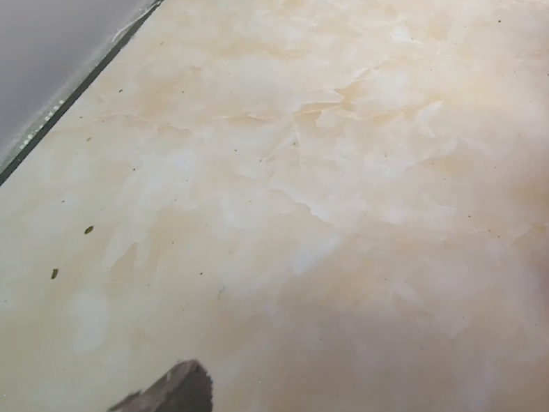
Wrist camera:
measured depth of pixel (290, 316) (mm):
200
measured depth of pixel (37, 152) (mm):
279
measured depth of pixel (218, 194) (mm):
240
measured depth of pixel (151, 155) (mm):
262
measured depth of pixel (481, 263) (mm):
189
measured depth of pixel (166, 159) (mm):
258
